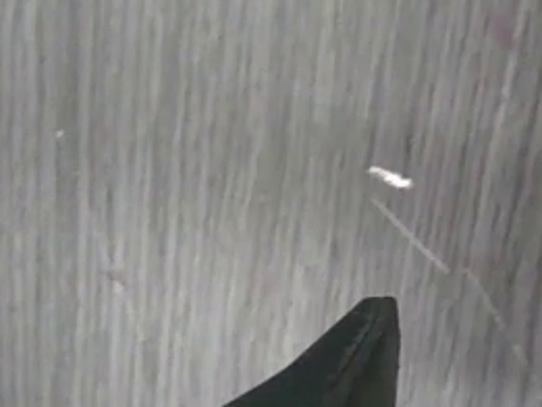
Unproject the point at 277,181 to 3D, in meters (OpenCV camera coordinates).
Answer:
(0.002, -0.004, 0.182)

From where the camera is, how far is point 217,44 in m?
0.18

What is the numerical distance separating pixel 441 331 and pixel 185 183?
0.06m

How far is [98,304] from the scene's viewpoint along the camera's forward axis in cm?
20.0

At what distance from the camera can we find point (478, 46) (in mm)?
164

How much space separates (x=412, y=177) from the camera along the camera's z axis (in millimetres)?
174

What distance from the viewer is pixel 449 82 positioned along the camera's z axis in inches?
6.59

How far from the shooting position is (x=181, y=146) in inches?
7.29

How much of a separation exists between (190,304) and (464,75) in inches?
2.91

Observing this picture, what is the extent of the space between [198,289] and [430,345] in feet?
0.16

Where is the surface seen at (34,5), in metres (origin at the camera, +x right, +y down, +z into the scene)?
(-0.042, -0.037, 0.184)

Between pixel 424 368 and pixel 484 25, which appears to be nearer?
pixel 484 25

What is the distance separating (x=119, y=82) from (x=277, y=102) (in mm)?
31

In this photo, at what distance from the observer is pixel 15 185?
0.645 ft

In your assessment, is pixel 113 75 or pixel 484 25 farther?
pixel 113 75

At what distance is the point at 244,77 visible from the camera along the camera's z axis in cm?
17.8

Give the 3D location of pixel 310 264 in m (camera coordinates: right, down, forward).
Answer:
(0.009, 0.012, 0.185)

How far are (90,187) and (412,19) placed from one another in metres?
0.07

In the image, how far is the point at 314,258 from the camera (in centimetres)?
18.5

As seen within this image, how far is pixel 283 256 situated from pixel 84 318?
0.148ft
